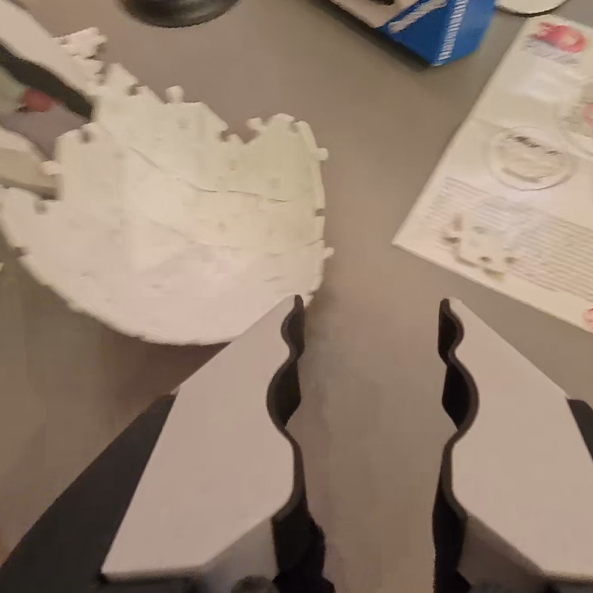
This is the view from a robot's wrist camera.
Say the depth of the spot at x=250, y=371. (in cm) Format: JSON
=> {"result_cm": 10.1}
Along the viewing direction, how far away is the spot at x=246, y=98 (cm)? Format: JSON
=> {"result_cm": 31.1}
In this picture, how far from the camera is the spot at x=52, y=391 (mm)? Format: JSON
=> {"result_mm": 238}
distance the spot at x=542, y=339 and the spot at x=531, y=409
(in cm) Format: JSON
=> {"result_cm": 14.7}
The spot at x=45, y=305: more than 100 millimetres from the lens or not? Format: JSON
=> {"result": true}
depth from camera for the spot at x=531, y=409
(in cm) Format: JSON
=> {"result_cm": 8.1}
